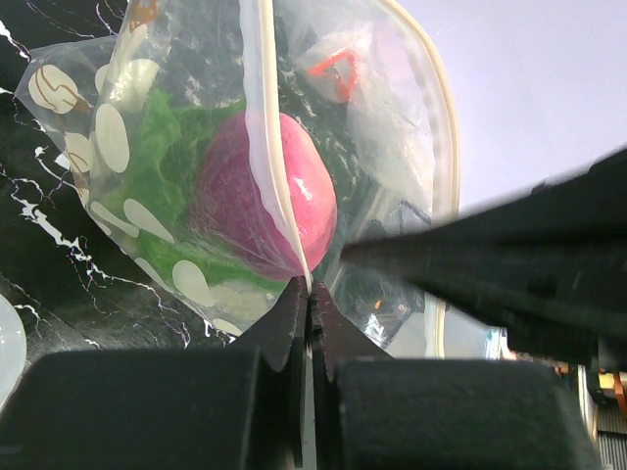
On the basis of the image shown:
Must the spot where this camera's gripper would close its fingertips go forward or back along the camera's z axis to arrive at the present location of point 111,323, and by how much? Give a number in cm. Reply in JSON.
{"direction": "forward", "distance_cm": 14.7}

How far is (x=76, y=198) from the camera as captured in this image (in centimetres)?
29.3

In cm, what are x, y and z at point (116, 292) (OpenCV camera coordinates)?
(-15.9, 4.3, 30.3)

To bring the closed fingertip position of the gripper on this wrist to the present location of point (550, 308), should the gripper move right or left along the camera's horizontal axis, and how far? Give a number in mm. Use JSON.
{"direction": "right", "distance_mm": 71}

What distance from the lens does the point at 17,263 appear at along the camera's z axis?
0.258 metres

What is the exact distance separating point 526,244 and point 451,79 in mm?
560

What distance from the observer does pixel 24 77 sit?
0.919 feet

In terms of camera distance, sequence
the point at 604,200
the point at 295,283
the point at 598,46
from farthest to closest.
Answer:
the point at 598,46 > the point at 295,283 > the point at 604,200

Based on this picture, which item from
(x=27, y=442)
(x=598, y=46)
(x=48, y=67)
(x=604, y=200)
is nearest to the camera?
(x=27, y=442)

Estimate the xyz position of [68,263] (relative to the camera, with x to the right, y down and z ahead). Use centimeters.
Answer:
(-18.3, 1.9, 28.1)

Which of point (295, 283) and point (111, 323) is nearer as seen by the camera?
point (295, 283)

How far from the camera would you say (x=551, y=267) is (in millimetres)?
113

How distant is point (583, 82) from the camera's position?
0.524 m

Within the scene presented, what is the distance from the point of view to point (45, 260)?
0.271 metres

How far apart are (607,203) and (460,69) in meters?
0.563

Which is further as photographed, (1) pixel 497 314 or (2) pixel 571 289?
(1) pixel 497 314

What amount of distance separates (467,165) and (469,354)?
400 millimetres

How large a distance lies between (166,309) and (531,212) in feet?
0.980

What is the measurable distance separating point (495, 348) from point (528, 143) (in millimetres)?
527

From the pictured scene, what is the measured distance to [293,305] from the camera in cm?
10.7

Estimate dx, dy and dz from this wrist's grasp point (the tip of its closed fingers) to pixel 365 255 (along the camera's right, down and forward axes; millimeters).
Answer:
(23, -12, 10)

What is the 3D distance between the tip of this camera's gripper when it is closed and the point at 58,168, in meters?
0.248

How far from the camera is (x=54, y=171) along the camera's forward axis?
0.285 meters

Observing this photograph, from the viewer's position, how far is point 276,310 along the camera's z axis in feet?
0.339

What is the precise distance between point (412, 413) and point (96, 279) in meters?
0.318

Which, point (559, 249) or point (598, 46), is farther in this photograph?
point (598, 46)

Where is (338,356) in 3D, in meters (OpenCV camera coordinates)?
(0.004, 0.022, 0.072)
